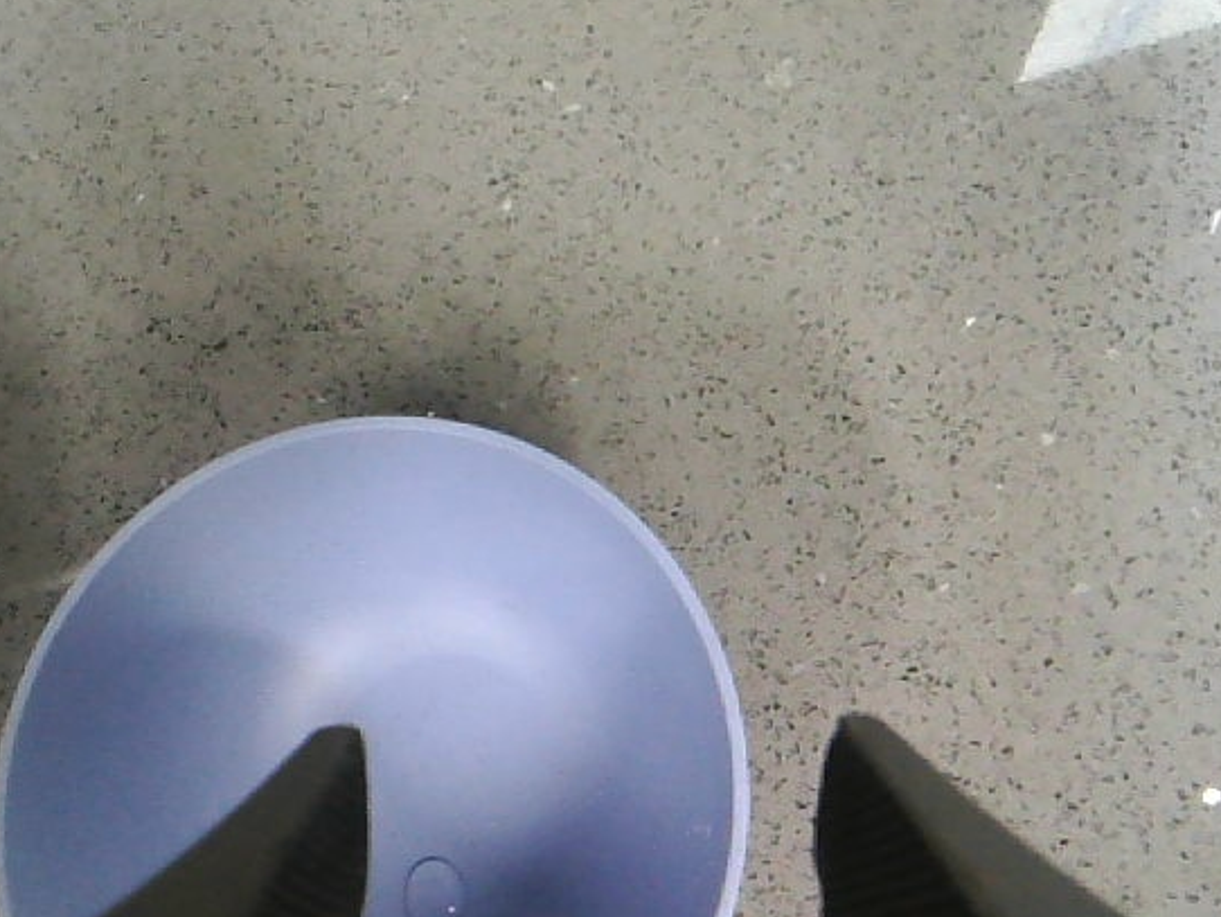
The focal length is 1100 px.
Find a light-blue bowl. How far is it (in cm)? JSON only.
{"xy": [332, 661], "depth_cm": 28.9}
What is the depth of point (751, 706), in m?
0.288
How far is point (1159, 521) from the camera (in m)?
0.291
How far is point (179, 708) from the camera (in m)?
0.255
